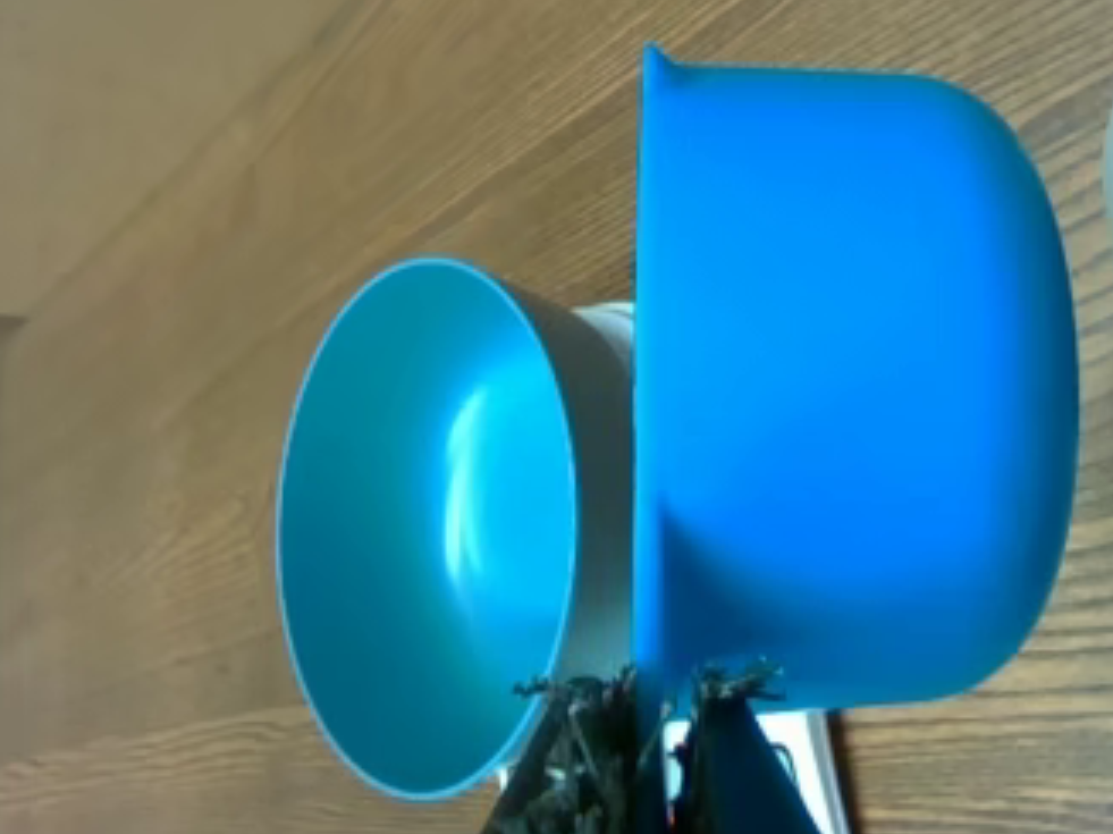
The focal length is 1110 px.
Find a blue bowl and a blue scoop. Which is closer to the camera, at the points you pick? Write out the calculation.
Blue bowl: pixel (454, 498), depth ≈ 42.5 cm
Blue scoop: pixel (852, 393), depth ≈ 9.7 cm
Depths: 9.7 < 42.5
Closer to the camera: blue scoop
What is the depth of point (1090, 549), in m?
0.301
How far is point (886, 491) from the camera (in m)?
0.097
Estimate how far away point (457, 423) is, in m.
0.422
